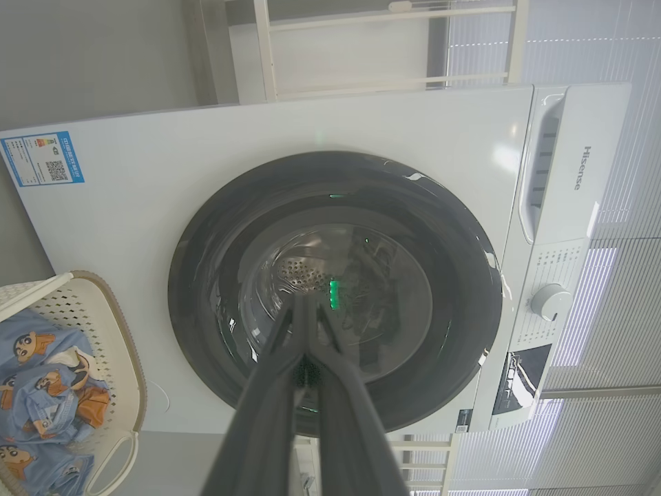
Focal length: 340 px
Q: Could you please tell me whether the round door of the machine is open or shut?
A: It appears shut.
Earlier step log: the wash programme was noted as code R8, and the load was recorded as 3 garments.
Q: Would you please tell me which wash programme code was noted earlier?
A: The wash programme code noted earlier was R8.
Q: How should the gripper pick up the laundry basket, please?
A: Lift it by its handles.
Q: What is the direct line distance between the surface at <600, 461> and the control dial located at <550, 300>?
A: 203.2 cm
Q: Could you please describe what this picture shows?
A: A gripper is in front of a white Hisense front-loading washing machine, seen sideways, with a basket of blue printed fabric beside it and window blinds in the background.
